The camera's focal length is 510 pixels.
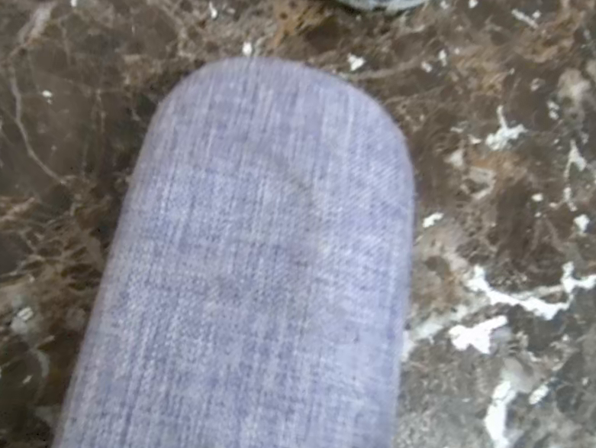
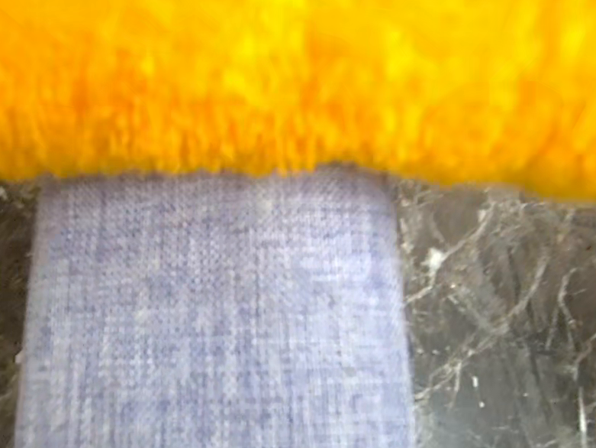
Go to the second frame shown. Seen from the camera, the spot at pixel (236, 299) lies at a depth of 7.1 centimetres.
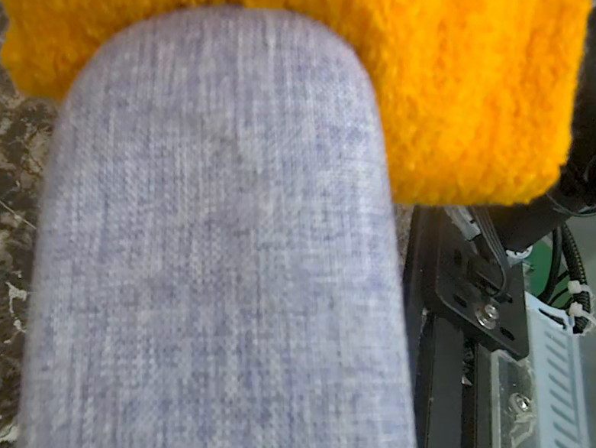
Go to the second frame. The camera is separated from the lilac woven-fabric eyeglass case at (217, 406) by 6.7 centimetres.
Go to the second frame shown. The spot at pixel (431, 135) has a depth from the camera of 6.5 centimetres.
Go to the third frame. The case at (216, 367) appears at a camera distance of 7.1 centimetres.
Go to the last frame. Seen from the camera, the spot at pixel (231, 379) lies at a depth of 7.0 centimetres.
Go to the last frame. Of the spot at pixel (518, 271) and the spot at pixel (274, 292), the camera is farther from the spot at pixel (518, 271).
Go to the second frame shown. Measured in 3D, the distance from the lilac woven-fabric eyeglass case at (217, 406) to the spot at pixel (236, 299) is 1.4 centimetres.
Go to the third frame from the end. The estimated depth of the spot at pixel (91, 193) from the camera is 11.8 centimetres.
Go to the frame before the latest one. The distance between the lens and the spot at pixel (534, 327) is 20.3 centimetres.
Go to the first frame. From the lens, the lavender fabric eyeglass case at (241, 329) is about 8.9 centimetres away.
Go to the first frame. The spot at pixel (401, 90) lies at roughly 16.4 centimetres from the camera.
